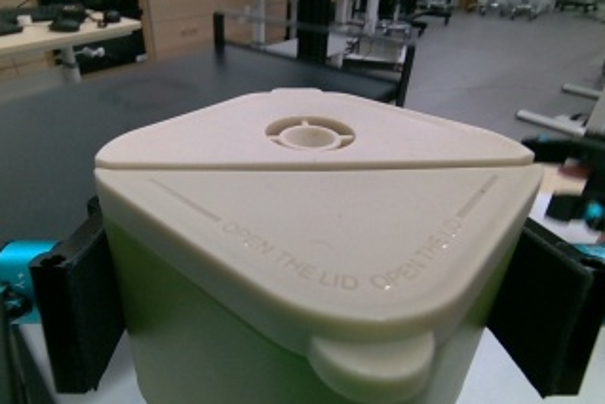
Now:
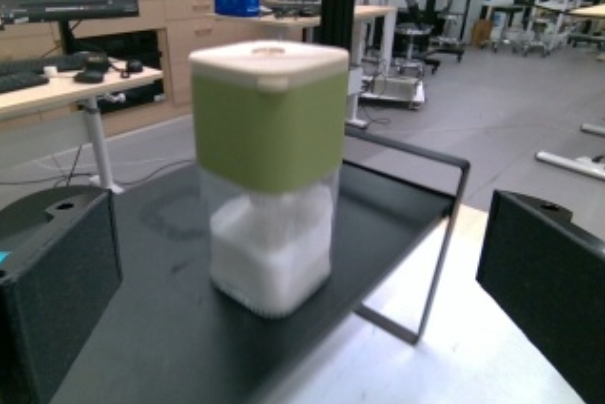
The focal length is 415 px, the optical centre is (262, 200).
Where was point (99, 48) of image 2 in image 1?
[76, 0]
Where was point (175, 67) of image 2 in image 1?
[158, 26]
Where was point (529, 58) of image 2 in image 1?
[516, 21]
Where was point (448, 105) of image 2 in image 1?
[432, 67]
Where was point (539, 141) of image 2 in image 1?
[520, 101]
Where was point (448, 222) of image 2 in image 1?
[393, 105]
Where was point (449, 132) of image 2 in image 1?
[433, 92]
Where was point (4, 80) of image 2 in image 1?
out of view
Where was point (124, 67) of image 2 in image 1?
[101, 18]
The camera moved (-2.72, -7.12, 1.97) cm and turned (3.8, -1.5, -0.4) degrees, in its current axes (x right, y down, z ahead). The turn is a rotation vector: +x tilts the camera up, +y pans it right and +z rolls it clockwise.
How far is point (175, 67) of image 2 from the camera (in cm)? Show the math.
In image 1: (158, 26)
Lens distortion: small
With the camera's turn undone = (158, 26) rotated by (-3.8, 1.5, 0.4) degrees = (173, 58)
Shift in y = 58 - 67 = -9 px, too small to triangulate
Depth by eye ~ 285.7 cm
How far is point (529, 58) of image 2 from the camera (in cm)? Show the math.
In image 1: (516, 21)
Lens distortion: small
With the camera's turn undone = (516, 21) rotated by (-3.8, 1.5, 0.4) degrees = (525, 52)
Shift in y = 52 - 58 = -6 px, too small to triangulate
Depth by eye ~ 473.1 cm
